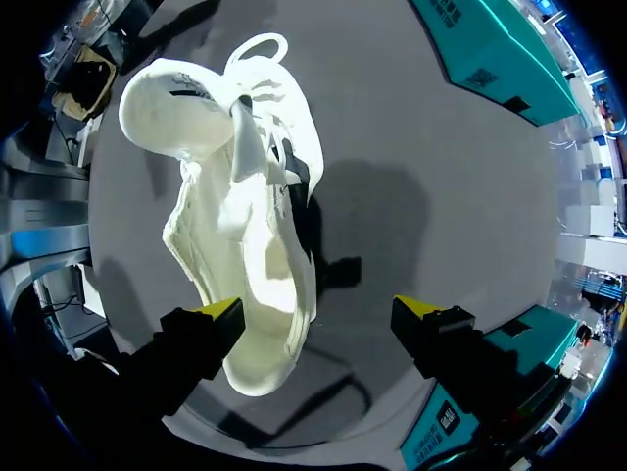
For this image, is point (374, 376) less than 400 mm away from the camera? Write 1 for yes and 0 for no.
1

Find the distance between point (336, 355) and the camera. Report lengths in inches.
8.7 in

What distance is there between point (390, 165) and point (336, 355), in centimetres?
23.3 cm

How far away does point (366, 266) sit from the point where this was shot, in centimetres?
21.5 cm

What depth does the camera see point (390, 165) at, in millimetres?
210 mm

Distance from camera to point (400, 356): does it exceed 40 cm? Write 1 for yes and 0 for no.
0

